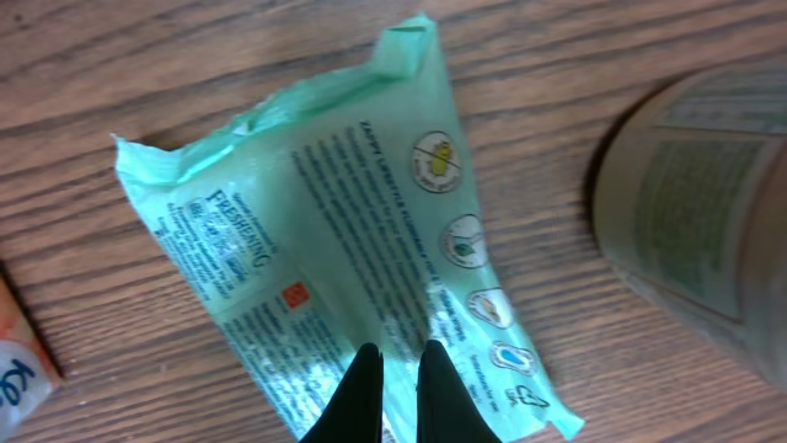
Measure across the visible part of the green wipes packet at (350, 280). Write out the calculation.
Real span ≈ 6.5 cm
Edges: (220, 329), (483, 231)
Apparent span = √((483 − 220)² + (329 − 231)²) = 281 px
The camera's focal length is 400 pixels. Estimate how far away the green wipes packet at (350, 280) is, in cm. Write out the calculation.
Distance from the camera = focal length × real span ÷ apparent span = 400 × 6.5 ÷ 281 = 9.3 cm
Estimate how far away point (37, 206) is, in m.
0.10
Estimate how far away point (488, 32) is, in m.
0.10
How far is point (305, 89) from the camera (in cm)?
8.2
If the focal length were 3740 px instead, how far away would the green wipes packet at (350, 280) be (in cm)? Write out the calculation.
Distance from the camera = focal length × real span ÷ apparent span = 3740 × 6.5 ÷ 281 = 86.5 cm
